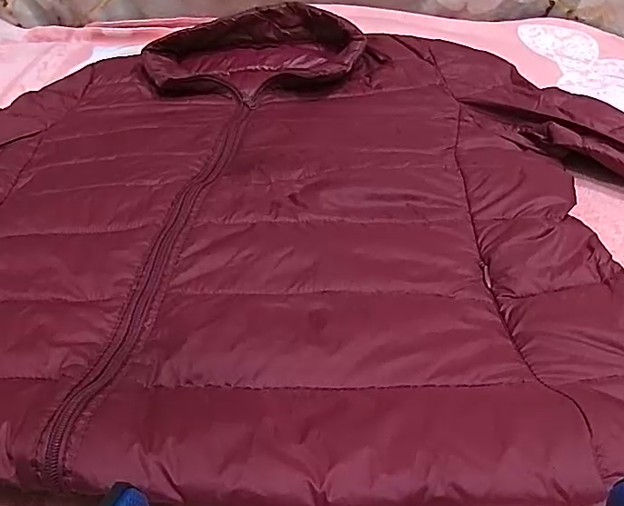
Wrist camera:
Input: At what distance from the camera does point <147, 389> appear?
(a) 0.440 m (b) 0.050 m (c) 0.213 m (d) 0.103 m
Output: c
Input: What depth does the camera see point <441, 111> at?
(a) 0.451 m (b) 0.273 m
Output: a
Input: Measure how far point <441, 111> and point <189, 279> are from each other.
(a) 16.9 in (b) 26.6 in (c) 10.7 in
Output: c
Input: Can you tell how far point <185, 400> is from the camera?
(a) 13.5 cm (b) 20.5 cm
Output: b
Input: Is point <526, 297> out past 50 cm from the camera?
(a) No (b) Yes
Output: a
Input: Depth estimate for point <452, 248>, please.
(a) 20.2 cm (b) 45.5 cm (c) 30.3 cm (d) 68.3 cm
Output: c
